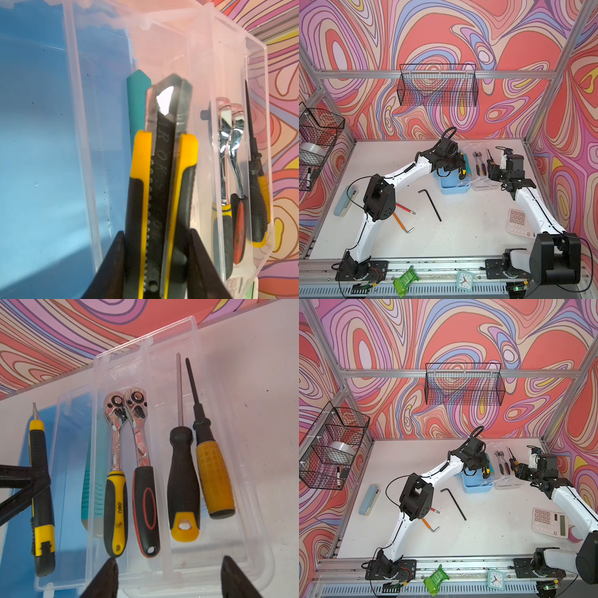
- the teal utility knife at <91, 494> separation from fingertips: 10.5 cm
